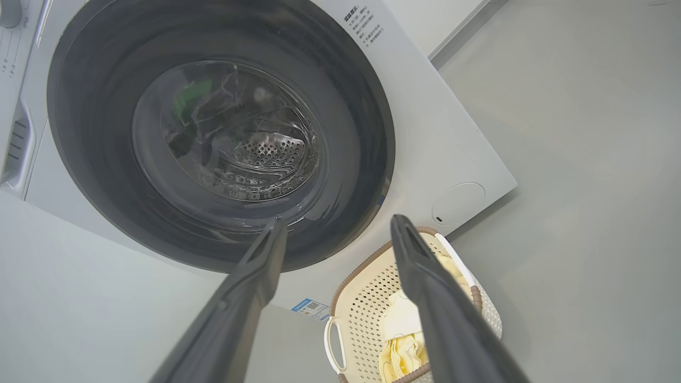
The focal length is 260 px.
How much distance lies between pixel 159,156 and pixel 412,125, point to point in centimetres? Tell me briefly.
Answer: The 3D distance between pixel 159,156 and pixel 412,125 comes to 39.5 centimeters.
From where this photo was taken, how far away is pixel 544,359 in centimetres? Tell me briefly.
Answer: Measured from the camera, pixel 544,359 is 36.3 centimeters away.
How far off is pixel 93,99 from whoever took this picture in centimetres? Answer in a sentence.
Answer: The distance from the camera to pixel 93,99 comes out to 31.4 centimeters.
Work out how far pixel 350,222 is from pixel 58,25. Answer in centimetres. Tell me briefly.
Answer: The Euclidean distance from pixel 350,222 to pixel 58,25 measures 43.4 centimeters.
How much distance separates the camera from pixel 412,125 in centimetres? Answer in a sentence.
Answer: From where the picture was taken, pixel 412,125 is about 39.9 centimeters away.
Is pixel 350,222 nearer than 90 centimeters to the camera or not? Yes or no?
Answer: yes
